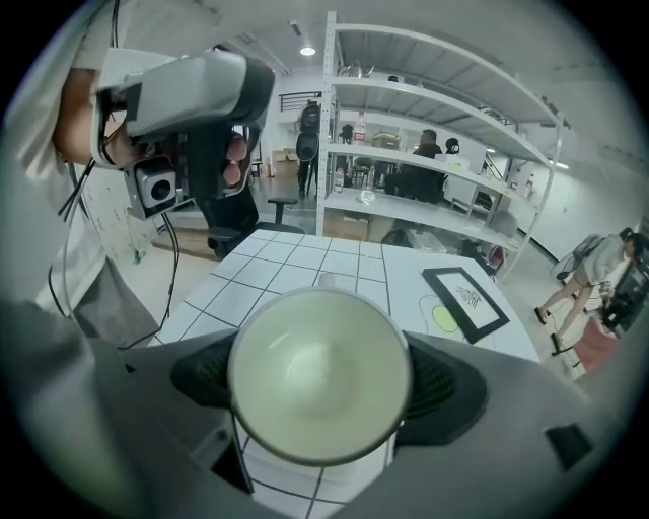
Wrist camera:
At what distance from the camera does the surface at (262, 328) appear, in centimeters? 7.1
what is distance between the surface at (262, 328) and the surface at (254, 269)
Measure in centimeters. 22.1
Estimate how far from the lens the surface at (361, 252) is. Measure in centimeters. 32.8
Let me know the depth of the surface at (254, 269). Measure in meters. 0.269
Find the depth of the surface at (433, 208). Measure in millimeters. 1279
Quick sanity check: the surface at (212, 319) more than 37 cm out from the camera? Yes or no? No.
